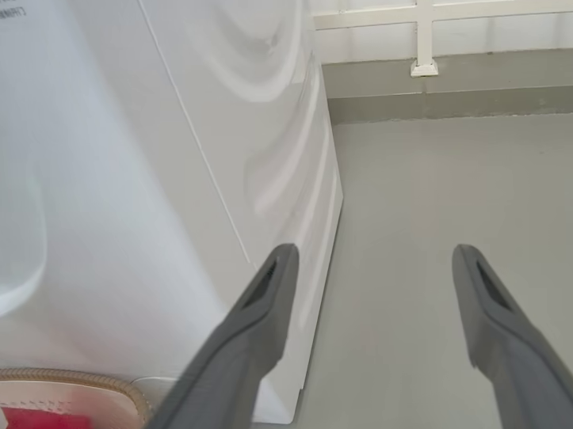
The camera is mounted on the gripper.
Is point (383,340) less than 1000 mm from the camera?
yes
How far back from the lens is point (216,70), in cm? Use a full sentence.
Relative to the camera, point (216,70) sits at a depth of 31.4 cm.
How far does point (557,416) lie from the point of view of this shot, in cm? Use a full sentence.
From the viewpoint of this photo, point (557,416) is 5.4 cm away.
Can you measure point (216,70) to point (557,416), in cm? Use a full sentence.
The 3D distance between point (216,70) and point (557,416) comes to 31.1 cm.
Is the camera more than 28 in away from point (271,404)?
no
